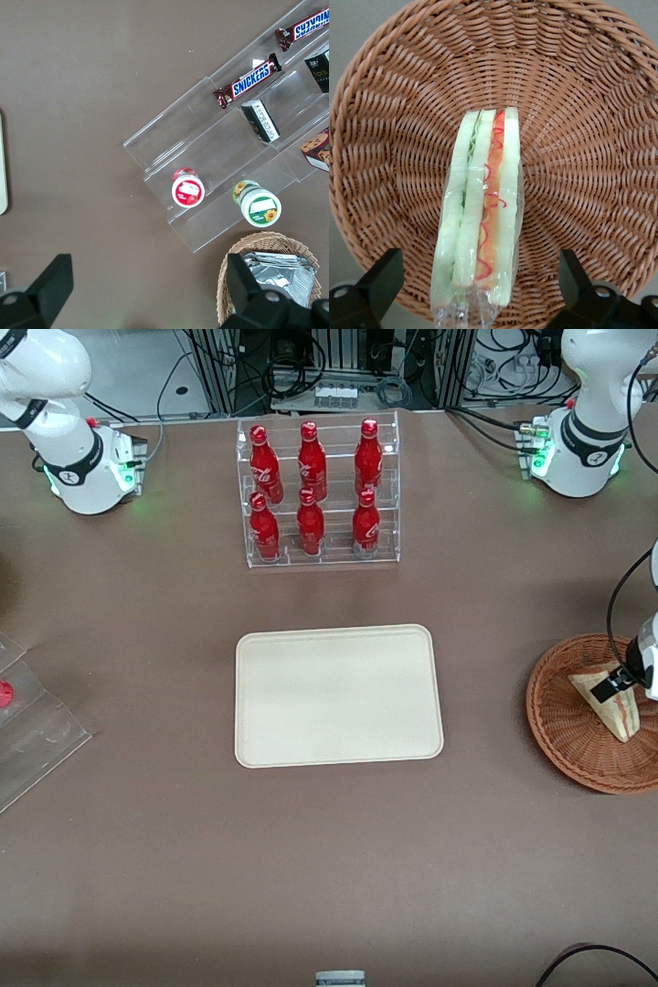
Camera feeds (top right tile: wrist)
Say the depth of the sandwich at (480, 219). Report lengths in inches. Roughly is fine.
7 in.
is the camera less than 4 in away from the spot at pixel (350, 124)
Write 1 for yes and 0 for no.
0
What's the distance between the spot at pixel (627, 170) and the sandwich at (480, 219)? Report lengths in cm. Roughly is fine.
15 cm.
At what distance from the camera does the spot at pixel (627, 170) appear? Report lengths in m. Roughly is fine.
0.24 m.
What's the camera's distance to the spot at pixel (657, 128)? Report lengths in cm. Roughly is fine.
20 cm.
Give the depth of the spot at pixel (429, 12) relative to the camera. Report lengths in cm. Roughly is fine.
19 cm.
